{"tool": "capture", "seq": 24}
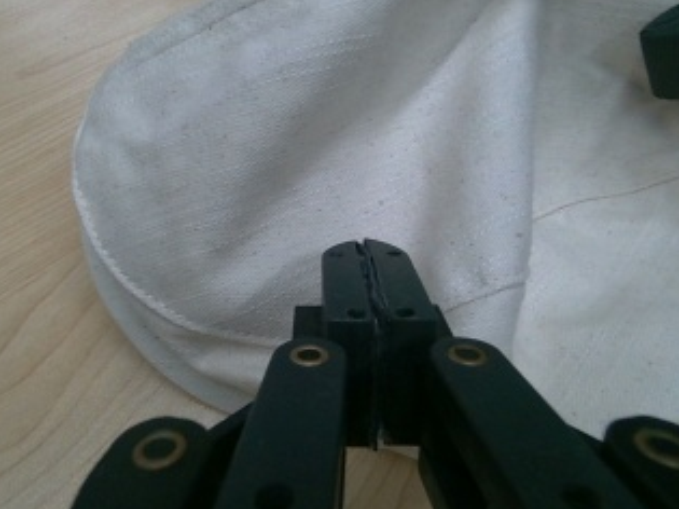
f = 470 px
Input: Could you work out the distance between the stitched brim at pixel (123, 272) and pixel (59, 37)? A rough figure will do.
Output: Roughly 157 mm.
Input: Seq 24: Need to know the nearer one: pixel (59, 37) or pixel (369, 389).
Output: Pixel (369, 389).
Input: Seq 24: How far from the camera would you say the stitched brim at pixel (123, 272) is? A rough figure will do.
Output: Roughly 108 mm.
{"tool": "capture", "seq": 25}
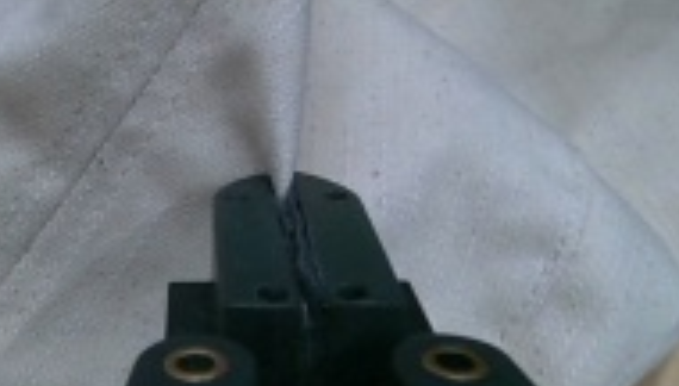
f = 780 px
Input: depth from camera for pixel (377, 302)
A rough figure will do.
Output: Roughly 82 mm.
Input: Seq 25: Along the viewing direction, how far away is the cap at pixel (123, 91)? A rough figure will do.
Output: Roughly 114 mm.
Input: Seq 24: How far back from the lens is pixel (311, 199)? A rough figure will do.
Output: Roughly 102 mm.
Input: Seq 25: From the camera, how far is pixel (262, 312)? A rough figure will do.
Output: Roughly 79 mm.
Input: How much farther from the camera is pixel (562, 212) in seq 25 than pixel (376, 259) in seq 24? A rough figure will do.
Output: 50 mm.
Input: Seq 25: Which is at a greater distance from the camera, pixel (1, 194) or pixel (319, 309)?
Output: Pixel (1, 194).
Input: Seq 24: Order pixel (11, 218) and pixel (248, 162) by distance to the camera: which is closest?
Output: Pixel (248, 162).
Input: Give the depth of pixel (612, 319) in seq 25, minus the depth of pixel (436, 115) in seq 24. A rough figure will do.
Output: 32 mm.
